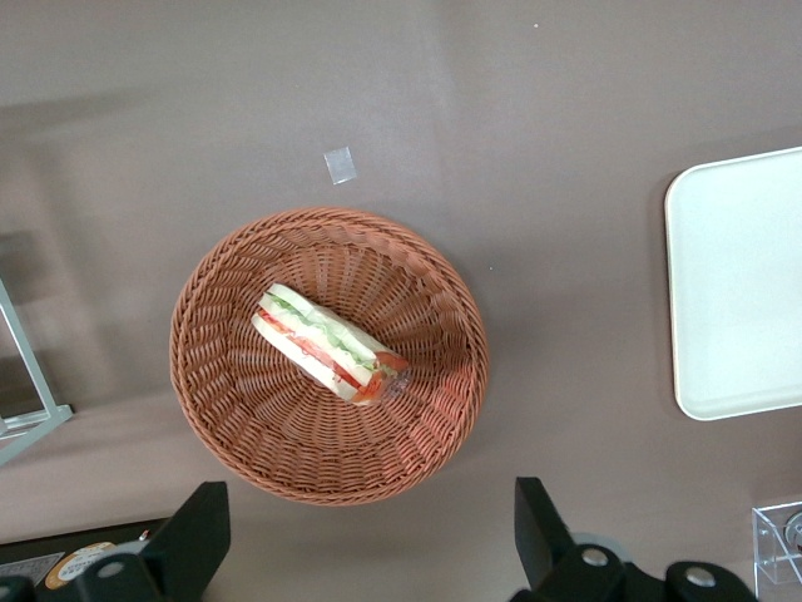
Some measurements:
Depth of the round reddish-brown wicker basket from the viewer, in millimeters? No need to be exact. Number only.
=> 503
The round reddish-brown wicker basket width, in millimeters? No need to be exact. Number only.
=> 295
